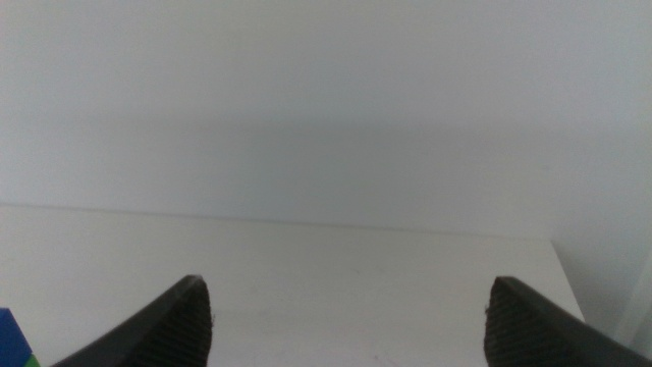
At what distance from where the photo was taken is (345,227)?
0.678 metres

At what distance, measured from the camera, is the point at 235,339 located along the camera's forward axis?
0.505 meters

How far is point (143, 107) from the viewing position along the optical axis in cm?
63.9

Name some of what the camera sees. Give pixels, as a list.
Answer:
- blue cube [8,326]

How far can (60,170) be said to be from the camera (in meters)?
0.708

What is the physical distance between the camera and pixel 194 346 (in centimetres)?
10.5

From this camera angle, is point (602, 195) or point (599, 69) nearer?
point (599, 69)

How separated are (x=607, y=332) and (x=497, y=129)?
0.394 meters

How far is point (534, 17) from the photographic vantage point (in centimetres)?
52.8

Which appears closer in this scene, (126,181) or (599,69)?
(599,69)

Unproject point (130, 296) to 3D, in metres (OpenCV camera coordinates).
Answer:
(-0.230, 0.135, 0.566)

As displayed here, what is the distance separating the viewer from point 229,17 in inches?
22.38

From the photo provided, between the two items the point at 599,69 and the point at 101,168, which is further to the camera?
the point at 101,168

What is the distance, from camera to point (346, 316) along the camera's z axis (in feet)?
1.742

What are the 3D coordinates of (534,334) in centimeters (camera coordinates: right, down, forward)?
(4.4, 3.0, 9.4)

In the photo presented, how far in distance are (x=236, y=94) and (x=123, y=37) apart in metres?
0.160

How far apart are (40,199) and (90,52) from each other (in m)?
0.276

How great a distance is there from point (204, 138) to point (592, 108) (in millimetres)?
502
